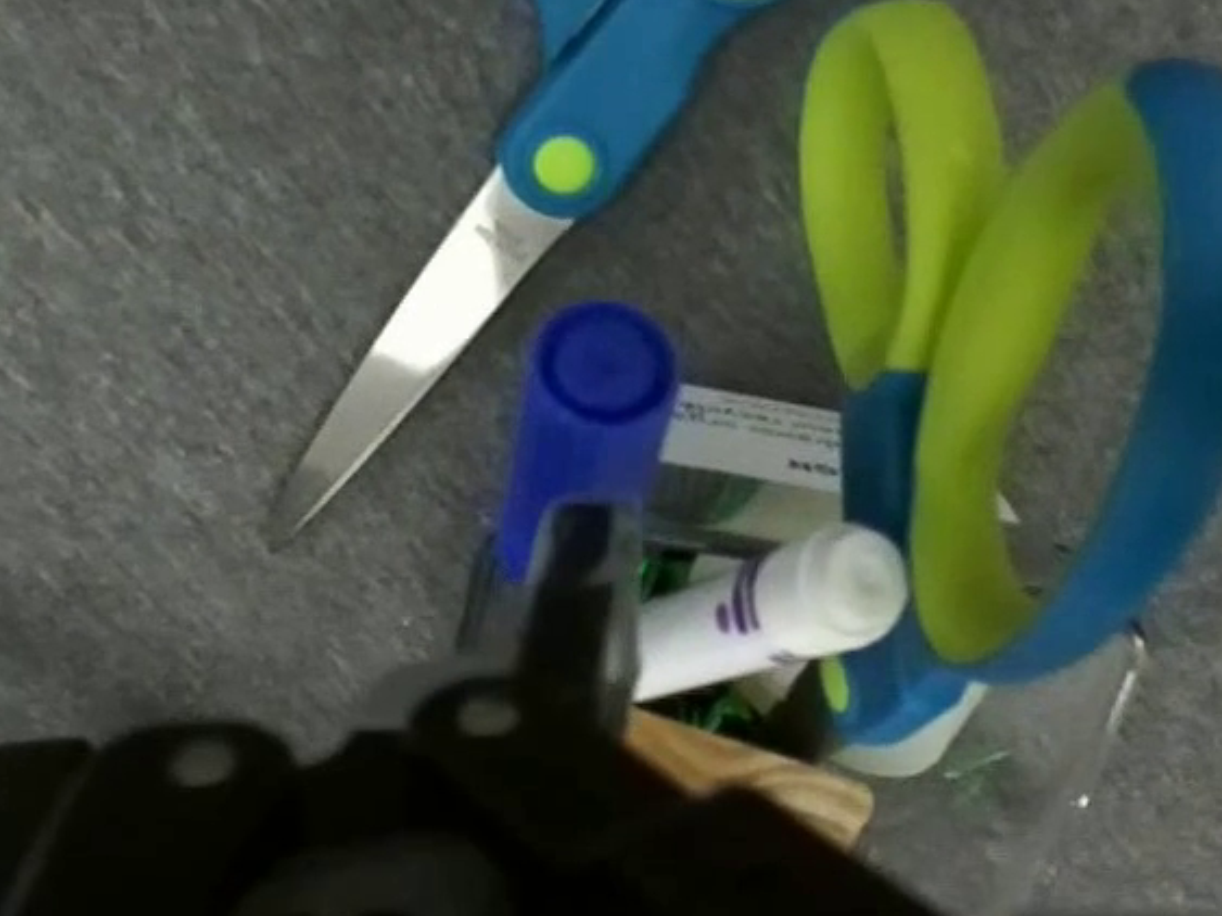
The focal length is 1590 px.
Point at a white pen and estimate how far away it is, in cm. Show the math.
Pixel: (769, 621)
Edges: (750, 560), (779, 669)
Size in pixels = √((779 − 750)² + (669 − 560)²) = 113 px
Actual size ≈ 1.5 cm
Depth = focal length × actual size / size in pixels = 1590 × 1.5 / 113 = 21.1 cm
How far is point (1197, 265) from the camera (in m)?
0.134
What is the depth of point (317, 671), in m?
0.316
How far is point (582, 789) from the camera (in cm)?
10.6
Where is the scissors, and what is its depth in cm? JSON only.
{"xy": [966, 456], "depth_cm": 18.1}
